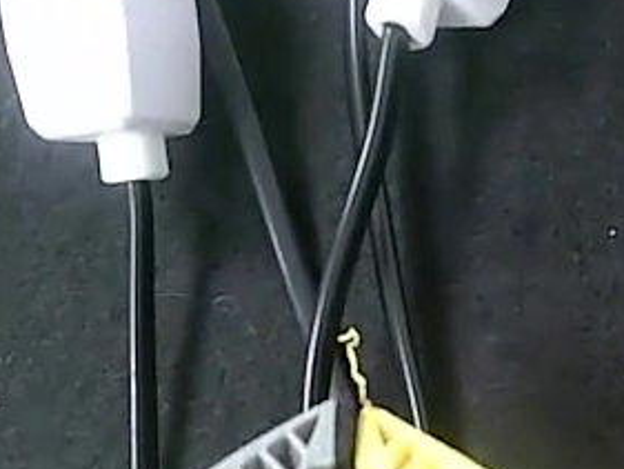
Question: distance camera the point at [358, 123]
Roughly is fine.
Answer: 17 centimetres

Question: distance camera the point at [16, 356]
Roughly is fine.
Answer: 18 centimetres

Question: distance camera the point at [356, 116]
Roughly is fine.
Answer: 17 centimetres

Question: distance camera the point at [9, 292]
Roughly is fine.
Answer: 19 centimetres

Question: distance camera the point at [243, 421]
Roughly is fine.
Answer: 16 centimetres

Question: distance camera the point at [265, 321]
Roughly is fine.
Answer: 17 centimetres

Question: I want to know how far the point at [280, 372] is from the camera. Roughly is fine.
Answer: 16 centimetres

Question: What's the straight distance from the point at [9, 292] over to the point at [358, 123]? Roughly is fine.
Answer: 7 centimetres

